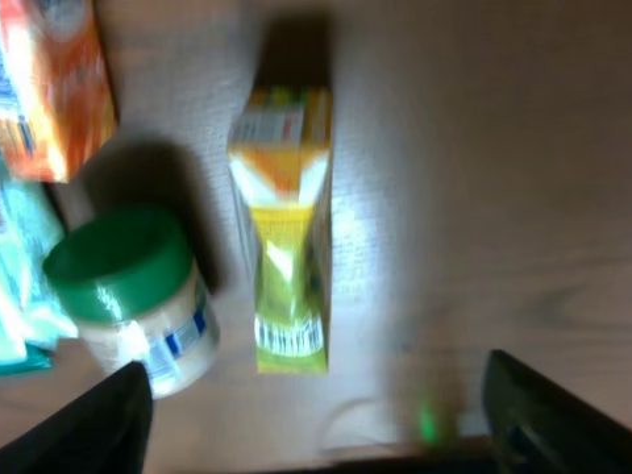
The up/down move of the end effector in its own frame that lines it up with the green packet at column 281, row 144 is 37 millimetres up.
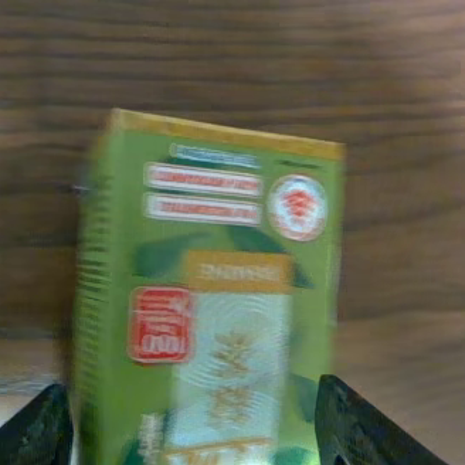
The up/down move of the end effector in its own frame that lines it up with the green tea carton at column 209, row 253 is 32 millimetres up.
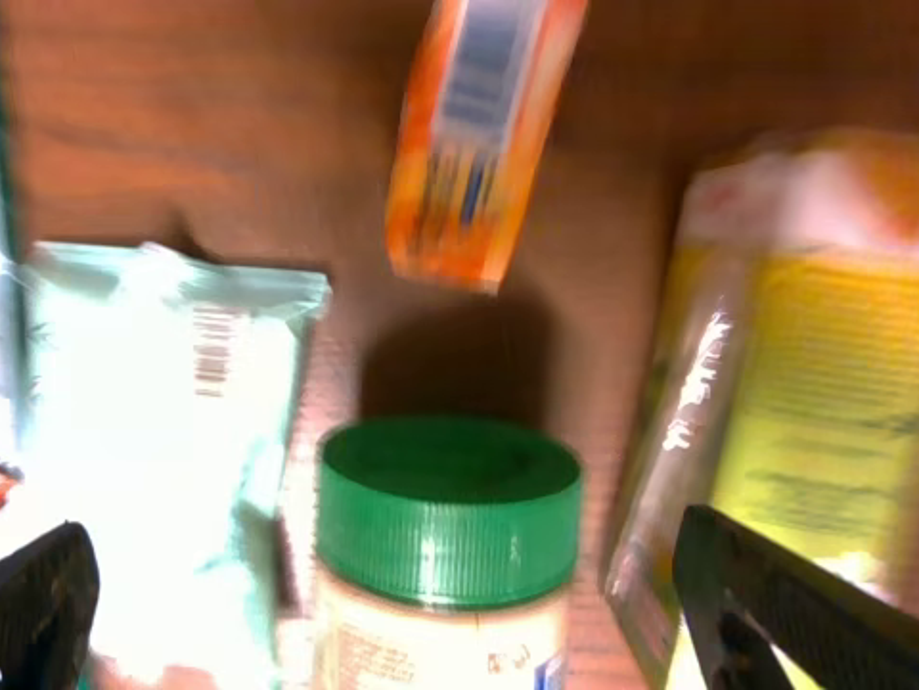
The up/down move of the end effector in its own frame that lines it up with the green packet at column 171, row 334 is 5 millimetres up.
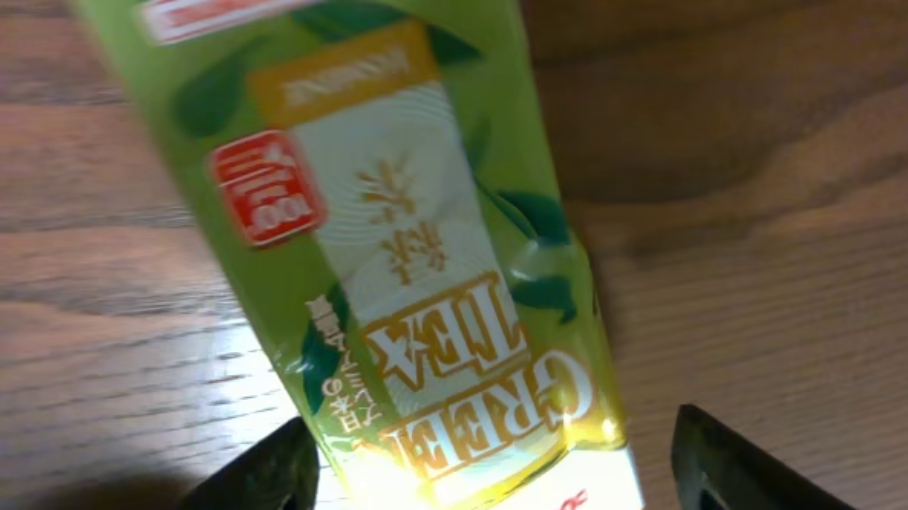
The up/down move of the end effector in its own frame that lines it up with the green tea packet at column 342, row 115 is 61 millimetres up.
